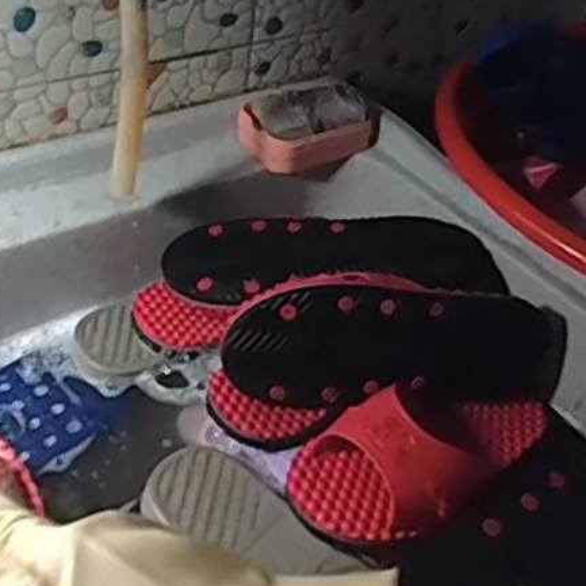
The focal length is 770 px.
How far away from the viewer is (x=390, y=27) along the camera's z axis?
0.837 metres

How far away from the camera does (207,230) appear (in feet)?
2.276

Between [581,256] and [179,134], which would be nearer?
[581,256]

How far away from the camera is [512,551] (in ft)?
1.829

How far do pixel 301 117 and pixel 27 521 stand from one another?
44.5 cm

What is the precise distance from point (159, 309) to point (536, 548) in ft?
1.095

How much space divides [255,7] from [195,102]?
0.355ft

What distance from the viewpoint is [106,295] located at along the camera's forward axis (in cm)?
68.2

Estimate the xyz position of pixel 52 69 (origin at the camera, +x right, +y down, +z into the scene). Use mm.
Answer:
(-201, -186, 622)

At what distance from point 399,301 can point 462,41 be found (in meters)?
0.483

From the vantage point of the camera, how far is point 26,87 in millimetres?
618

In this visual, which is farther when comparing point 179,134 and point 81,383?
point 179,134

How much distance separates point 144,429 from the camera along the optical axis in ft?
2.045

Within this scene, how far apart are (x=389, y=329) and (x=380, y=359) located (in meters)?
0.027

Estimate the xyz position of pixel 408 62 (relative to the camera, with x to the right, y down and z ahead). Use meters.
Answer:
(0.137, -0.274, 0.891)

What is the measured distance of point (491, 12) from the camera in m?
0.914

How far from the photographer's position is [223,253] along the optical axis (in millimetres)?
682

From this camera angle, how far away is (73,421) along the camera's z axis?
0.613 meters

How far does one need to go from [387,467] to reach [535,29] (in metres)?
0.483

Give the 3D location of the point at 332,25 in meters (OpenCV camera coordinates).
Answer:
(0.041, -0.280, 0.778)
